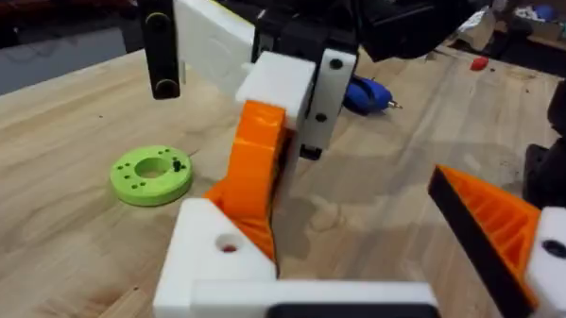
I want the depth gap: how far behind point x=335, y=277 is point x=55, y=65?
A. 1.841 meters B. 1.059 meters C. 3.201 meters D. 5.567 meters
B
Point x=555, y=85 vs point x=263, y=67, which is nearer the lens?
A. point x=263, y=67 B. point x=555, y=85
A
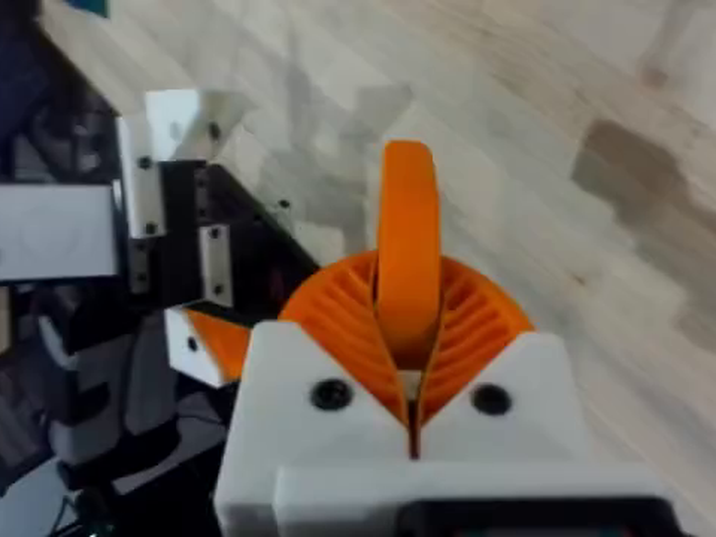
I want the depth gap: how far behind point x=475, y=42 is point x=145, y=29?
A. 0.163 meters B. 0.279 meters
B
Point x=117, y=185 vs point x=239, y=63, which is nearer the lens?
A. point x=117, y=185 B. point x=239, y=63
A
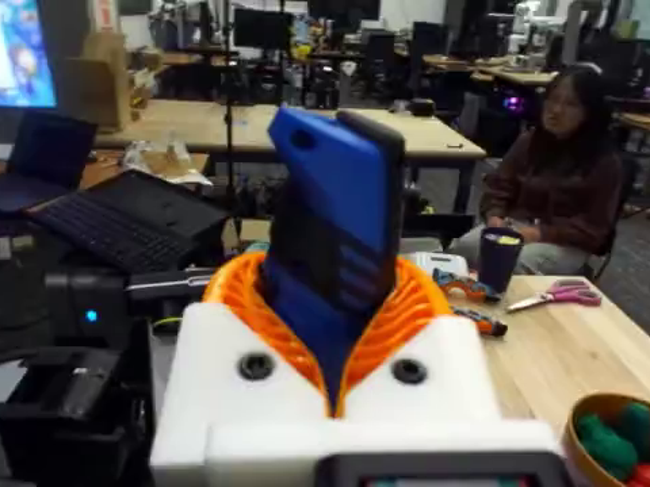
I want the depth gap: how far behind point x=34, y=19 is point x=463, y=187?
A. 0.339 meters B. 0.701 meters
B
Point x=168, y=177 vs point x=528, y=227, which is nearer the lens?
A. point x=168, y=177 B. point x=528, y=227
A
